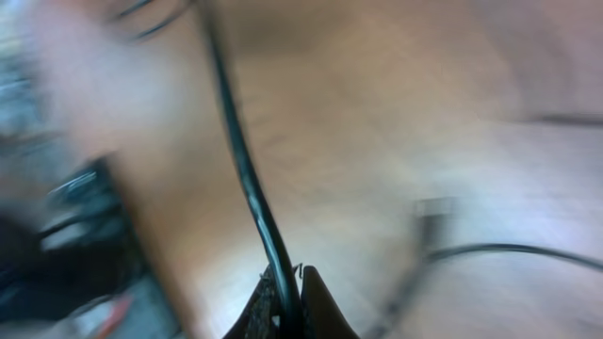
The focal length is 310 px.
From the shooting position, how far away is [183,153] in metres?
0.366

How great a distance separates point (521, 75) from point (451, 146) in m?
0.076

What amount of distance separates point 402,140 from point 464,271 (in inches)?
4.56

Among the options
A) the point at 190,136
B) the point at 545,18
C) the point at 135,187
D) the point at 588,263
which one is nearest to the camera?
the point at 588,263

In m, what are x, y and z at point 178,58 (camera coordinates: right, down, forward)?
(-0.156, -0.141, 0.393)

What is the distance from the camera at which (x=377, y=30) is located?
293 mm

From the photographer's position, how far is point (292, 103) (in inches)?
12.50

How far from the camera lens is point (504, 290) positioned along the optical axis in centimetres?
22.5

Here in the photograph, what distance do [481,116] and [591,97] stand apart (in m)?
0.070

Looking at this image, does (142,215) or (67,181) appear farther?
(67,181)

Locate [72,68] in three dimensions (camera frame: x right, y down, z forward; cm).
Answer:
(-36.5, -16.0, 48.7)

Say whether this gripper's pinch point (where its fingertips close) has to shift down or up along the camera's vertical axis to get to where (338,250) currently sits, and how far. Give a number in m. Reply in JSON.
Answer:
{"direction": "down", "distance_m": 0.041}

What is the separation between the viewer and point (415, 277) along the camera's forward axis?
24.9cm

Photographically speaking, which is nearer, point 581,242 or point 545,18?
point 581,242

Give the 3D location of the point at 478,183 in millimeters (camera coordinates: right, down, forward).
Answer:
(142, 12, 241)

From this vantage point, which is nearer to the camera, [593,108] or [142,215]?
[593,108]

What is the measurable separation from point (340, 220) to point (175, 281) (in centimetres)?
20.5

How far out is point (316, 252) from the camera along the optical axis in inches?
11.23

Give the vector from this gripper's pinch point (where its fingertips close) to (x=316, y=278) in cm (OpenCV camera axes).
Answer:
(0.5, -0.5, -1.4)

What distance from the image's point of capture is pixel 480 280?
0.232 m

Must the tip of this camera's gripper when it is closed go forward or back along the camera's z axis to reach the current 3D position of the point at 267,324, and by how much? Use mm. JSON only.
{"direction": "back", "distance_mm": 35}

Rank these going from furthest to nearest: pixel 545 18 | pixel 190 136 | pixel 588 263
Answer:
1. pixel 190 136
2. pixel 545 18
3. pixel 588 263

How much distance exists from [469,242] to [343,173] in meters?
0.117

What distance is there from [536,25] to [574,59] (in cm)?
3.9

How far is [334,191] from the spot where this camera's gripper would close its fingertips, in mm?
195

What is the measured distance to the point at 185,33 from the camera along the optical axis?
0.395m

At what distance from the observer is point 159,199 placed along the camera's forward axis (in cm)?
37.1
